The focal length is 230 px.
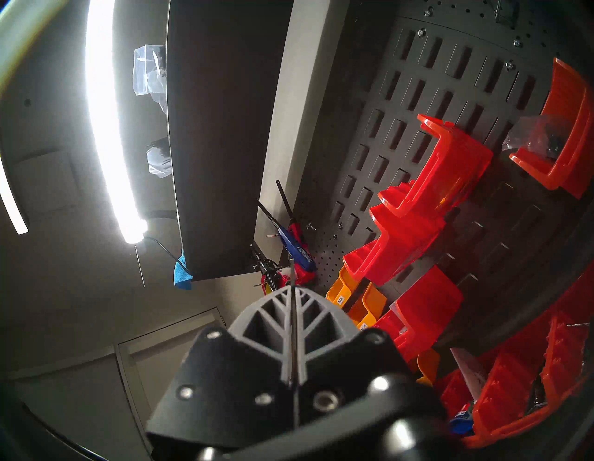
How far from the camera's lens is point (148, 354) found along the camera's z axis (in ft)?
6.359

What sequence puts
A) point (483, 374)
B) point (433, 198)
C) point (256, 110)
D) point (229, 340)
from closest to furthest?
point (229, 340) → point (433, 198) → point (483, 374) → point (256, 110)

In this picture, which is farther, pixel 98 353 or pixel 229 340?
pixel 98 353

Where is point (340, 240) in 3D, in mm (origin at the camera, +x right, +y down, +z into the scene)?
(121, 30, 575)

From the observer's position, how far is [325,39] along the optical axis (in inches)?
22.48

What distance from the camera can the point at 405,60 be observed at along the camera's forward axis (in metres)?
0.331

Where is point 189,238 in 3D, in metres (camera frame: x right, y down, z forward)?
(-0.365, 0.034, 0.779)

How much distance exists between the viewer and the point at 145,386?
1.728m

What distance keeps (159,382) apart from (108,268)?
1.203m

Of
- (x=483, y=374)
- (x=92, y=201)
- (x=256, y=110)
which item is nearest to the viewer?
(x=483, y=374)

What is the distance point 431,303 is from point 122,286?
2.884 metres

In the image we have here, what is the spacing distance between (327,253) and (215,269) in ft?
1.839

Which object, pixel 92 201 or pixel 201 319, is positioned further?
pixel 201 319

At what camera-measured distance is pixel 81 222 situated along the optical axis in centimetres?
159.9

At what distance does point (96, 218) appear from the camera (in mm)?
1661

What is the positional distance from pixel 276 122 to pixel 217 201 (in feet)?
1.274

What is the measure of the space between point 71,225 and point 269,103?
201.4 centimetres

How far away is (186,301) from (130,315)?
596 mm

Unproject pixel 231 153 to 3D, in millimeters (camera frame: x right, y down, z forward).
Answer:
(-185, -224, 664)

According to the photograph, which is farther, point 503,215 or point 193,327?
point 193,327

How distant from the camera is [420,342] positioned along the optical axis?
27.5 centimetres

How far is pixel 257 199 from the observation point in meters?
0.854

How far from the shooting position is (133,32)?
1.007 meters
